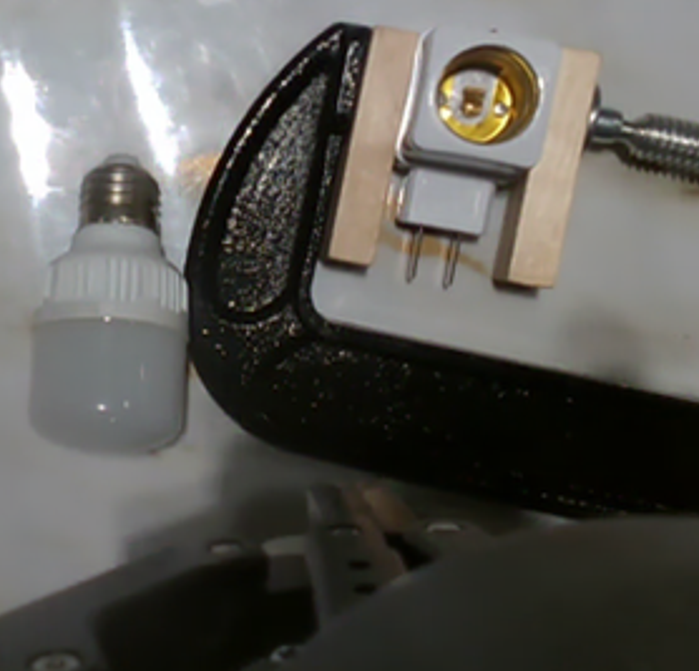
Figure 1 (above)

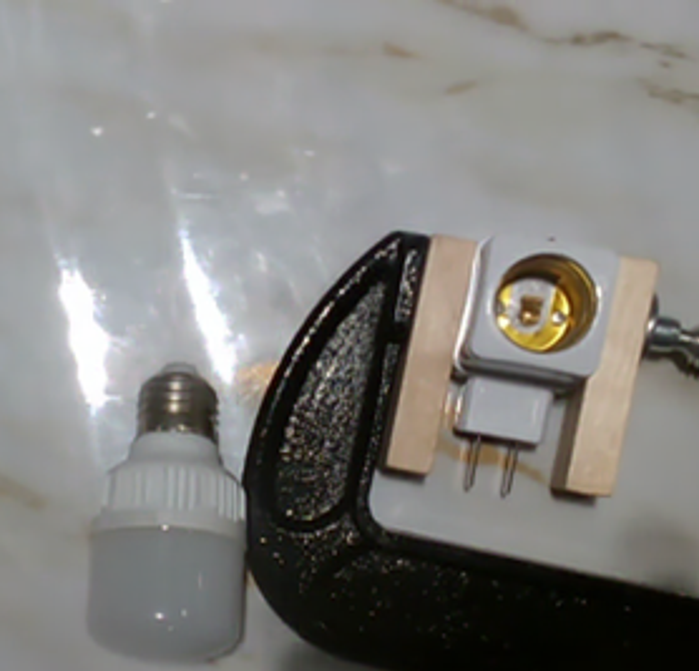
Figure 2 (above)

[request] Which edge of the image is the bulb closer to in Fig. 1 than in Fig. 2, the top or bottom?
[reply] top
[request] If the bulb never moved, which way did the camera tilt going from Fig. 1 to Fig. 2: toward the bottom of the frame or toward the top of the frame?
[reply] toward the top of the frame
